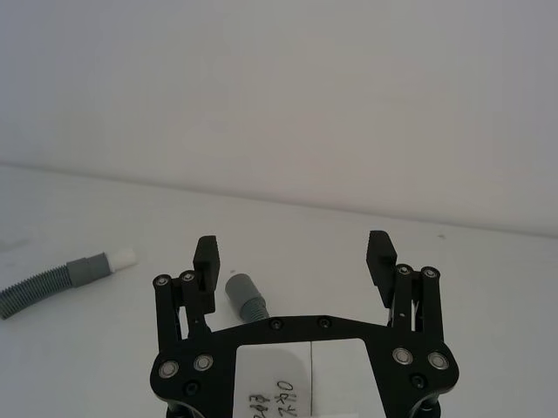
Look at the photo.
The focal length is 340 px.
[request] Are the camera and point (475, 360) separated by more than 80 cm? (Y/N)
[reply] N
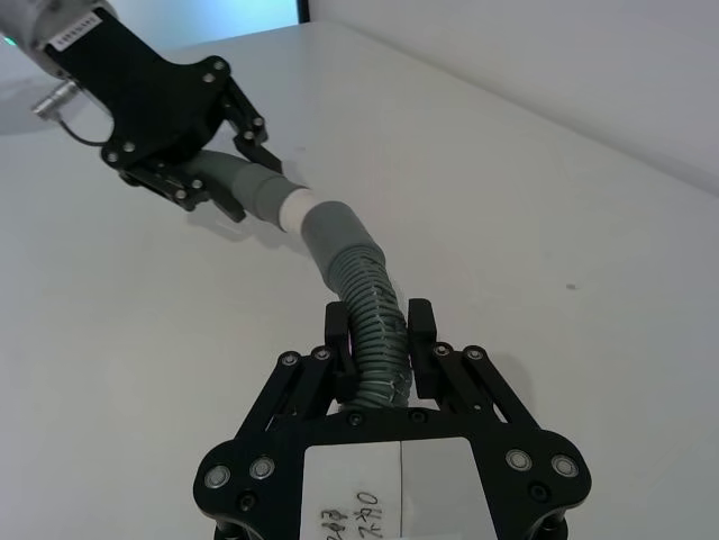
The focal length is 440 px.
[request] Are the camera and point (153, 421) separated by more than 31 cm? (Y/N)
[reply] N
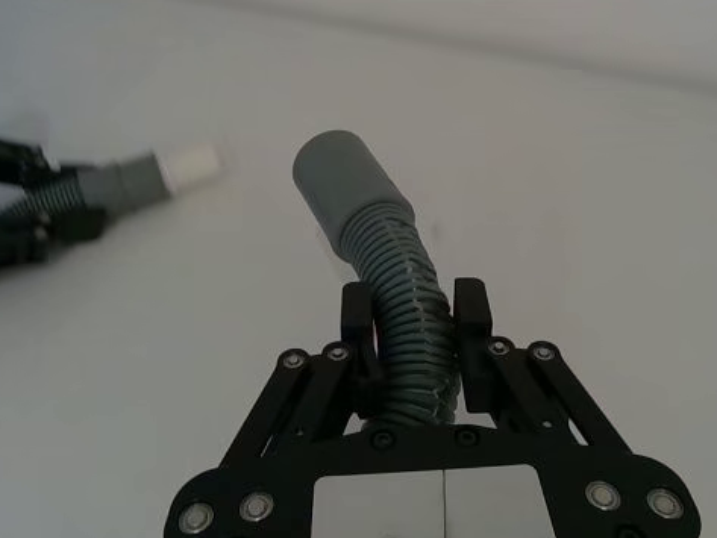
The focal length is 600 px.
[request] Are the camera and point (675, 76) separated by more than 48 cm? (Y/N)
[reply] N
